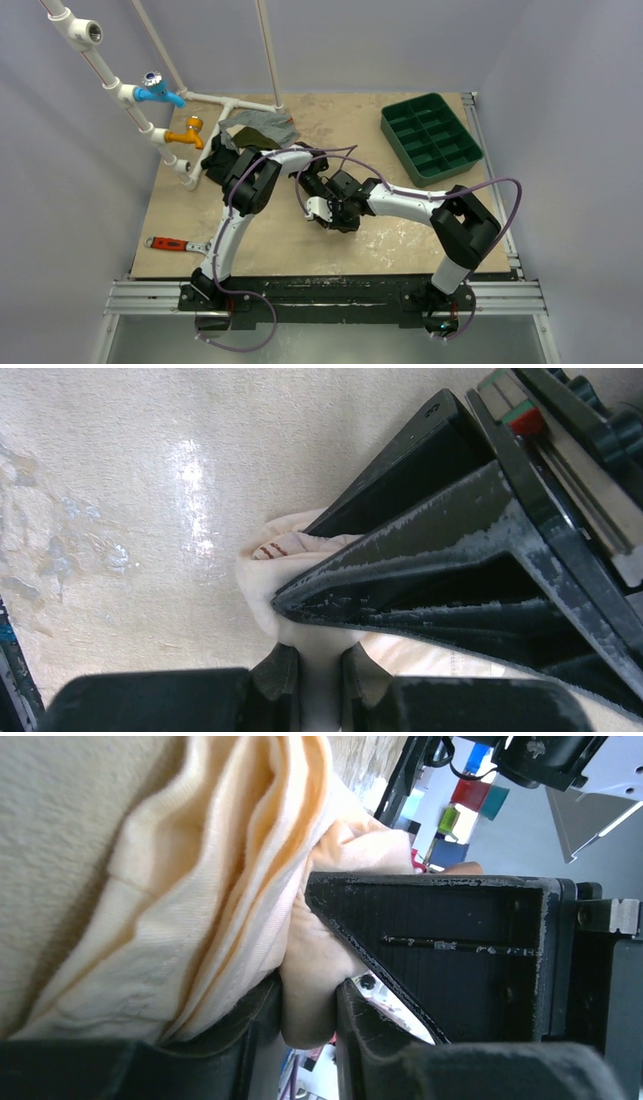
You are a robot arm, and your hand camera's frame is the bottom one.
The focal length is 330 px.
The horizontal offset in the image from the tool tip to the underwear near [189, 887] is 2 centimetres to the left.
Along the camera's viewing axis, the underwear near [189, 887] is 6 centimetres out.
